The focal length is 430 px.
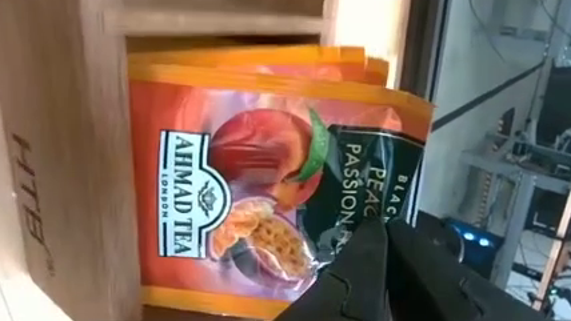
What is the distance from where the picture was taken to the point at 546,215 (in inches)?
121.92

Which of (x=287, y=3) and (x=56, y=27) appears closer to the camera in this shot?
(x=56, y=27)

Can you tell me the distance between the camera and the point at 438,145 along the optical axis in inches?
113.02

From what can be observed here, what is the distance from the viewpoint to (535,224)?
3.135m

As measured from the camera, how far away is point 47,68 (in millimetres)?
93

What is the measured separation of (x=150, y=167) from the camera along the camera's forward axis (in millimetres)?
104

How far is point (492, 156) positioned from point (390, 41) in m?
3.548

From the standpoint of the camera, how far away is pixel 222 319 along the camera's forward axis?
0.114 m

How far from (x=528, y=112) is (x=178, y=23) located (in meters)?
4.127

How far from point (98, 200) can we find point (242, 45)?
0.163 ft

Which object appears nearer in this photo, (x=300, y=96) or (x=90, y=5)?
(x=90, y=5)

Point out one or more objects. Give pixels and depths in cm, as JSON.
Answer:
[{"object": "orange sachet", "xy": [248, 204], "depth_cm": 10.7}]

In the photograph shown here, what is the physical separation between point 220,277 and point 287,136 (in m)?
0.039

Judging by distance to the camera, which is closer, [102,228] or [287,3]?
[102,228]

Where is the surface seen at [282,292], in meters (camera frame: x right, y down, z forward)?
(0.000, 0.034, 0.111)

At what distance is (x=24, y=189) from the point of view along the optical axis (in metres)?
0.121

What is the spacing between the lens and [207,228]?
0.355ft

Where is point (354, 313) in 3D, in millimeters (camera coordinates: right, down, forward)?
(10, 22, 61)
